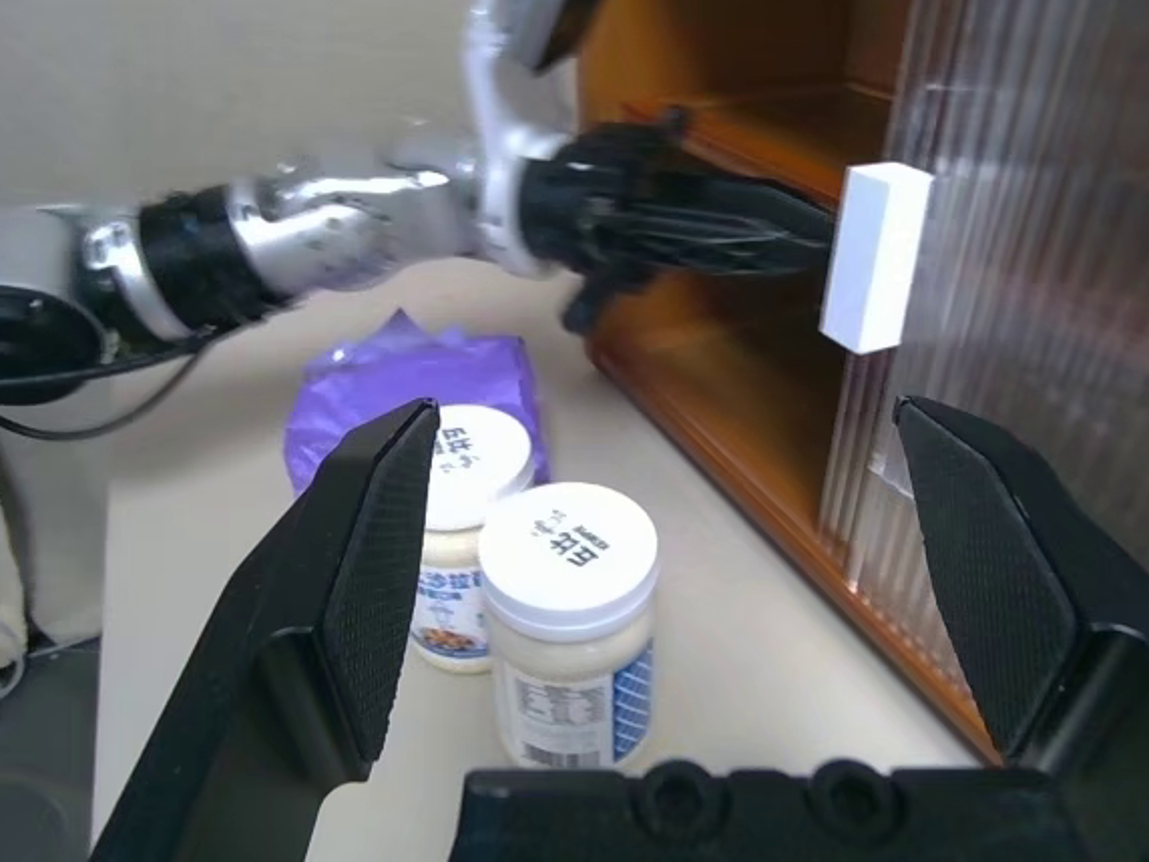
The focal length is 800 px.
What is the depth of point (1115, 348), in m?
0.204
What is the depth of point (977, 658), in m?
0.083
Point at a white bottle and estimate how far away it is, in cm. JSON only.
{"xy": [567, 549], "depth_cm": 23.5}
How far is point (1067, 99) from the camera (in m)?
0.196
